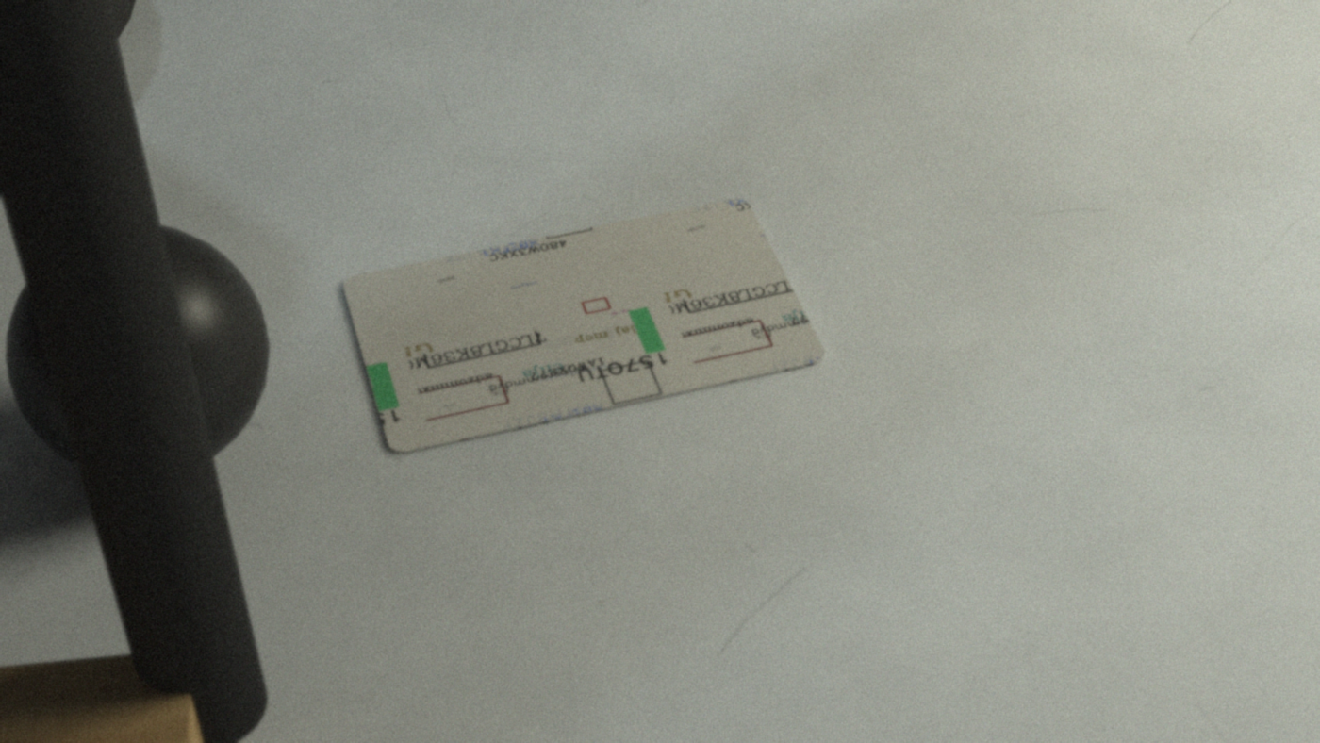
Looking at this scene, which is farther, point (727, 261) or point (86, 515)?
point (727, 261)

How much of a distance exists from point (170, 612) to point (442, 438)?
87 mm

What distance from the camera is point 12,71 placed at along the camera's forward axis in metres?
0.29

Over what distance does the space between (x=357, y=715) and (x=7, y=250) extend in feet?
0.50

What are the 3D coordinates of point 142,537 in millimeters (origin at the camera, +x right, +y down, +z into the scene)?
(-77, 25, 346)

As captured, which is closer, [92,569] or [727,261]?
[92,569]

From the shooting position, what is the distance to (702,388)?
1.447 ft

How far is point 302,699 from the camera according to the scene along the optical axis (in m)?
0.39

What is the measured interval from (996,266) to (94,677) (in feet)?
0.65

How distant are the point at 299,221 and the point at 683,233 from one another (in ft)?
0.27

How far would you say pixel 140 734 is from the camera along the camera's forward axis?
364 millimetres

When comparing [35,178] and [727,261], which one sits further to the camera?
[727,261]

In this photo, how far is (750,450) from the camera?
42.9cm

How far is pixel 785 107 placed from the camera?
1.669 feet

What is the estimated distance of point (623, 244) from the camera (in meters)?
0.47

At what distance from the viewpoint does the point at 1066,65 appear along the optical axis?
517 millimetres

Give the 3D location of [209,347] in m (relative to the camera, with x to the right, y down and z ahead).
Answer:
(-0.079, -0.004, 0.403)
